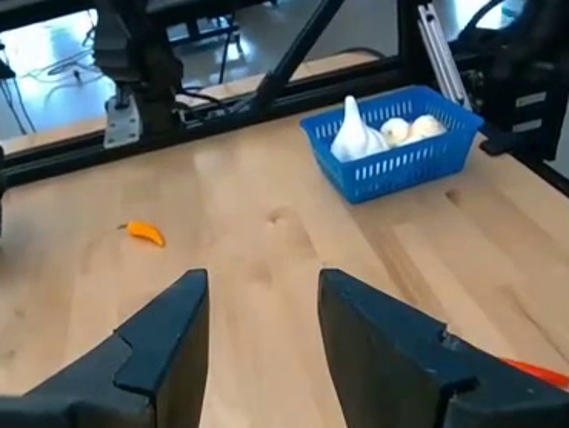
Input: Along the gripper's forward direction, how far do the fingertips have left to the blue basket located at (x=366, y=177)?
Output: Approx. 36.9cm.
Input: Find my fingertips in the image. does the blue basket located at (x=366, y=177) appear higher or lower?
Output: In the image, the blue basket located at (x=366, y=177) appears higher than the fingertips.
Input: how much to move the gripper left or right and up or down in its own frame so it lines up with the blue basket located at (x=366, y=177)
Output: Move the gripper 12.8cm right and 7.7cm down.
